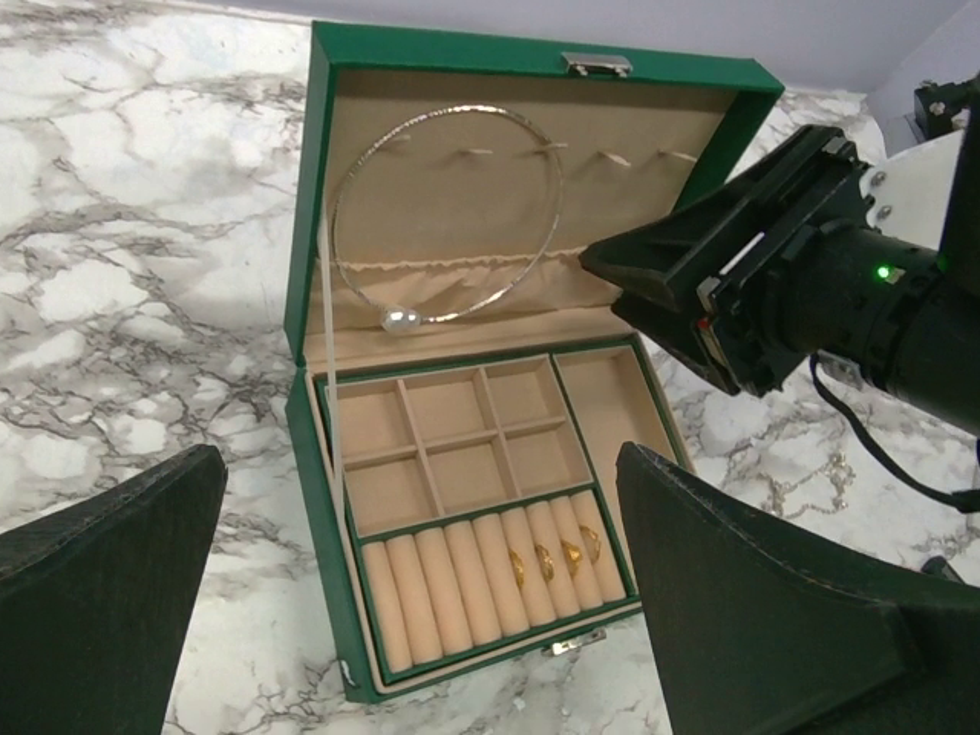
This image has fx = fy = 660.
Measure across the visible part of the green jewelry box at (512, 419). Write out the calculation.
True size ~ 28.6 cm
Edge pixels: (489, 663), (549, 42)
Size in the image = sqrt((549 - 489)**2 + (663 - 42)**2) = 624 px
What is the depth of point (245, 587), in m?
0.358
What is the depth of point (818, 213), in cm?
27.1
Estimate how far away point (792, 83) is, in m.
0.774
